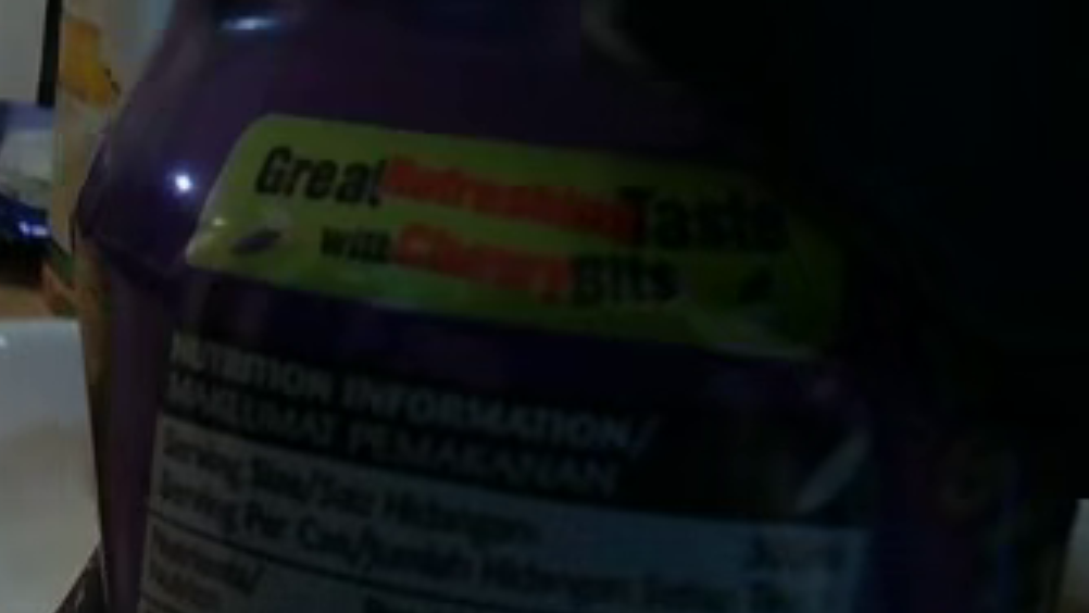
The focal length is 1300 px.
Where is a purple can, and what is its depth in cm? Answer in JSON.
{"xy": [578, 595], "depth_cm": 5.4}
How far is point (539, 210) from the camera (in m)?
0.05
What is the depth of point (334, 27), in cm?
5.8
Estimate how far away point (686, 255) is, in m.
0.05
